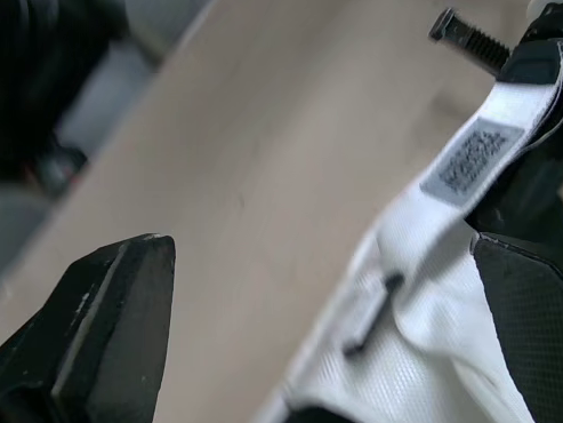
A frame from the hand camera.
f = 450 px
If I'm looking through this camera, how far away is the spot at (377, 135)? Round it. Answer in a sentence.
The depth of the spot at (377, 135) is 9 inches.
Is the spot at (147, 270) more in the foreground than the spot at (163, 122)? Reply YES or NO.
YES
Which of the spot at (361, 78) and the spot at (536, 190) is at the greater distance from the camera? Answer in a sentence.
Of the pair the spot at (361, 78) and the spot at (536, 190), the one farther out is the spot at (361, 78).
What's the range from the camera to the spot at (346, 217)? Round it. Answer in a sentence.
The image puts the spot at (346, 217) at a depth of 9 inches.
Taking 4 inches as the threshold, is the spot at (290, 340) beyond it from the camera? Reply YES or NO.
YES
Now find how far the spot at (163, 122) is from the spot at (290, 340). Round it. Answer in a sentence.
Measured point to point, the spot at (290, 340) and the spot at (163, 122) are 5 inches apart.
